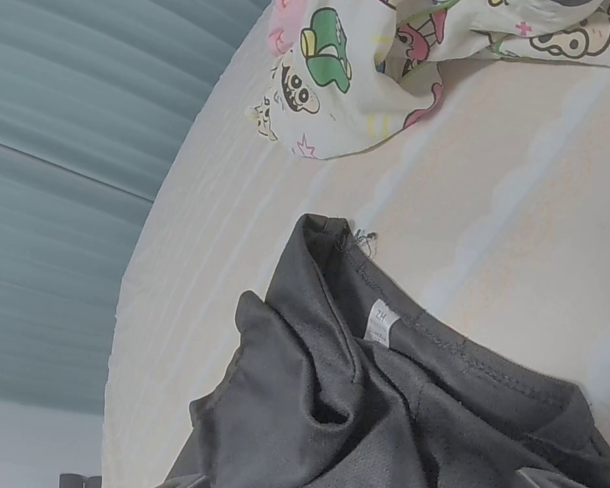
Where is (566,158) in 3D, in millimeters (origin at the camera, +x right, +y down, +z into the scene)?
(109, -42, 119)

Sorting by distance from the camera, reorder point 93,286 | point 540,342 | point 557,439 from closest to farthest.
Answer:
point 557,439 → point 540,342 → point 93,286

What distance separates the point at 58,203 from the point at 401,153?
5.813 feet

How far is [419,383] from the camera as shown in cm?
12.2

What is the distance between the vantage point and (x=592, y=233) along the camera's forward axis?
99mm

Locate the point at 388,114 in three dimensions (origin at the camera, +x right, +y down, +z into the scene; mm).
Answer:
(50, -82, 204)

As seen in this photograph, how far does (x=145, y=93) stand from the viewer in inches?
54.66

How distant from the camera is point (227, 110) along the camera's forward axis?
2.415ft

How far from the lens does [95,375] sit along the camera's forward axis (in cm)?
198.1

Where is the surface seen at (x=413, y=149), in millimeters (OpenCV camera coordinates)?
(65, -60, 201)

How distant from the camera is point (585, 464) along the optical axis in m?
0.06

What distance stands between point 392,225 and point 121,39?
1589 mm

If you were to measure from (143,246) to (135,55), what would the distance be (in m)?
0.85

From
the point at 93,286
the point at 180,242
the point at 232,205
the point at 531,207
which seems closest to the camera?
the point at 531,207

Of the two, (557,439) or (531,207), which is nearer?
(557,439)

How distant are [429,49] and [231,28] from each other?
1.51 metres

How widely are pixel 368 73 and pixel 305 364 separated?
0.15m

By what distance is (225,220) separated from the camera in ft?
1.42

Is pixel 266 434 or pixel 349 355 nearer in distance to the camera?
pixel 349 355

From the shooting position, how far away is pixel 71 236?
1558 millimetres

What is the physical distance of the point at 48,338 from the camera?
1.75m

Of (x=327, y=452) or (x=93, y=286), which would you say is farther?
(x=93, y=286)

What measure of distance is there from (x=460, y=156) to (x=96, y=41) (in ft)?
5.34
